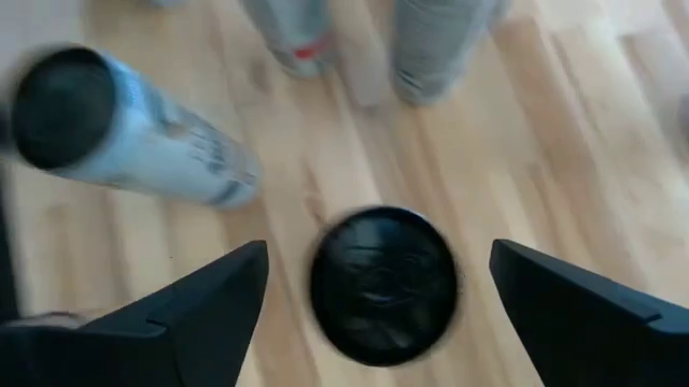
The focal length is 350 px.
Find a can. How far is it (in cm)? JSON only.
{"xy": [101, 130], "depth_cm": 14.0}
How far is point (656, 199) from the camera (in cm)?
26.2
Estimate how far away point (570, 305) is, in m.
0.073
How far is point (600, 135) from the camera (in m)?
0.272
